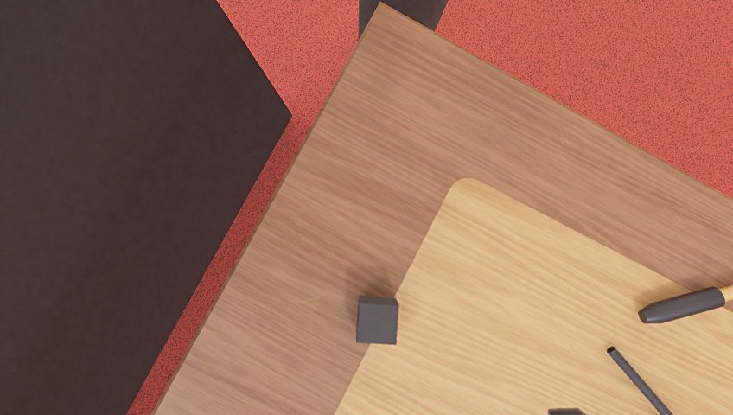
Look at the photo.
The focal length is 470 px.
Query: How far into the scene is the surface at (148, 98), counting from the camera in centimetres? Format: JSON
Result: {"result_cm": 40.2}
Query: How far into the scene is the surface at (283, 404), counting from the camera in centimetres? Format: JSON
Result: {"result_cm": 22.6}
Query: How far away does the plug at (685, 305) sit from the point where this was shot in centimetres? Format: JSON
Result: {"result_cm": 22.1}
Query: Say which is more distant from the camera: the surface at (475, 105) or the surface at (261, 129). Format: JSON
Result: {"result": "surface at (261, 129)"}
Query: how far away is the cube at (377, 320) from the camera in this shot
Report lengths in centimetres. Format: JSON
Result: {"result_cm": 20.9}
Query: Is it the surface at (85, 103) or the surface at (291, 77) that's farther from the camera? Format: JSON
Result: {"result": "surface at (291, 77)"}
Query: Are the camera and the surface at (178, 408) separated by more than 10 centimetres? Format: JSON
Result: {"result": true}
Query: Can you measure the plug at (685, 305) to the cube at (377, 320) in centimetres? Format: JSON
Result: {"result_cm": 14.6}
